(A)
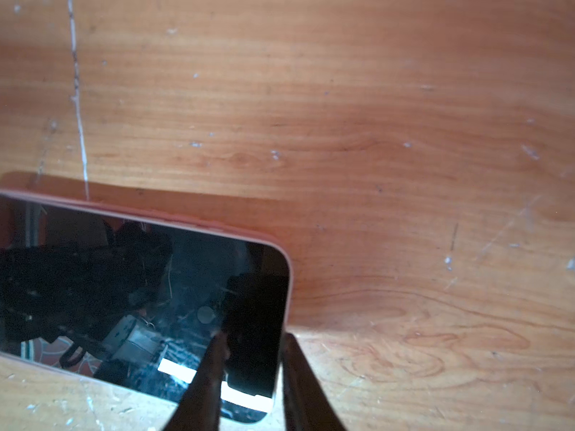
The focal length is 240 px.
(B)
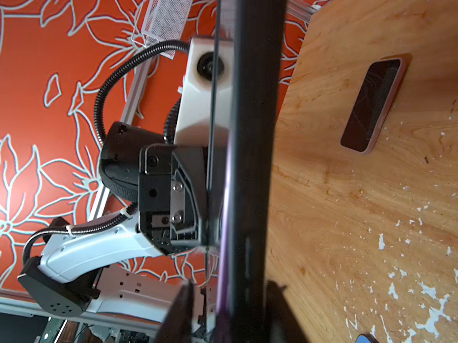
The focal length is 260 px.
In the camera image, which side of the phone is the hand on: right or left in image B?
left
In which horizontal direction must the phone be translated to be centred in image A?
right
